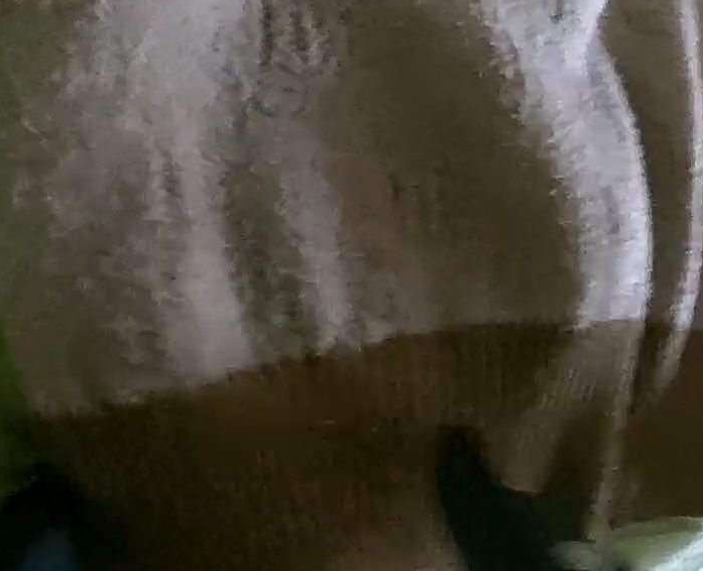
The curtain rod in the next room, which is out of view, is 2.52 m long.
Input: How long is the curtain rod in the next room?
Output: 2.52 m
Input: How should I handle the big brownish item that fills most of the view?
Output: Handle it gently and move slowly, since it's so close and blurry that its edges are hard to make out.
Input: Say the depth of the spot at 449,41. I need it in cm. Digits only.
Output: 11.8
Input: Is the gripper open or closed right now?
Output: Can't tell from this view
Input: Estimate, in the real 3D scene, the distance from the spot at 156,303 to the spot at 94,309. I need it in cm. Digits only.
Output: 1.0
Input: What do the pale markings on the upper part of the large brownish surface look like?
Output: Uneven whitish vertical streaks
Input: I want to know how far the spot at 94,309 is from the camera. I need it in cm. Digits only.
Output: 8.9
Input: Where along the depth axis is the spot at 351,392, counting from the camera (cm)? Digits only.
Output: 10.9
